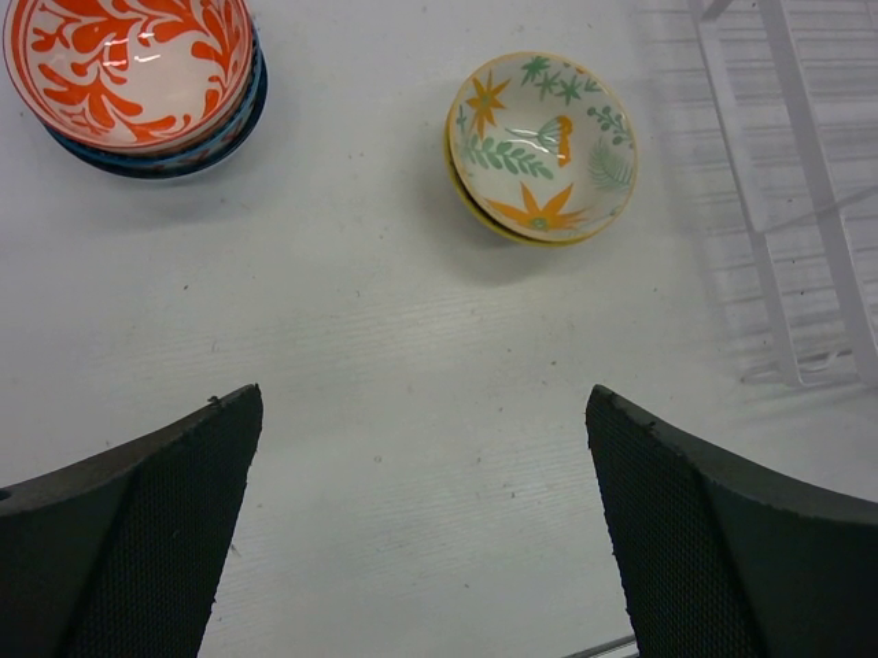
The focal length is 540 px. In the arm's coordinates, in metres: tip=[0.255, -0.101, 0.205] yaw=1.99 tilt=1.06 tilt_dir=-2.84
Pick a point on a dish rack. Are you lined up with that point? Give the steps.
Dish rack: pixel (790, 65)
Going straight down, the gripper lands at: (365, 435)
Gap right in the image ≈ 0.241 m
Gap up in the image ≈ 0.219 m
Image right, in the arm's axes = (cos(yaw), sin(yaw)) = (cos(1.99), sin(1.99)) = (-0.407, 0.913)
Image up, in the arm's axes = (-sin(yaw), cos(yaw)) = (-0.913, -0.407)
Move = gap right × image right + gap up × image up = 0.241 × (-0.407, 0.913) + 0.219 × (-0.913, -0.407) = (-0.298, 0.131) m
New position = tip + move = (0.255, -0.101) + (-0.298, 0.131) = (-0.043, 0.030) m
Length of the move = √((-0.298)² + 0.131²) = 0.326 m
Lined up (within 0.02 m)? 0.326 ≥ 0.02, so no
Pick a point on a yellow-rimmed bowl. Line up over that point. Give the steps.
Yellow-rimmed bowl: pixel (541, 136)
Going straight down, the gripper lands at: (365, 435)
Gap right in the image ≈ 0.111 m
Gap up in the image ≈ 0.203 m
Image right, in the arm's axes = (cos(yaw), sin(yaw)) = (cos(1.99), sin(1.99)) = (-0.407, 0.913)
Image up, in the arm's axes = (-sin(yaw), cos(yaw)) = (-0.913, -0.407)
Move = gap right × image right + gap up × image up = 0.111 × (-0.407, 0.913) + 0.203 × (-0.913, -0.407) = (-0.231, 0.019) m
New position = tip + move = (0.255, -0.101) + (-0.231, 0.019) = (0.024, -0.082) m
Length of the move = √((-0.231)² + 0.019²) = 0.232 m
Lined up before the move (within 0.02 m)? 0.232 ≥ 0.02, so no
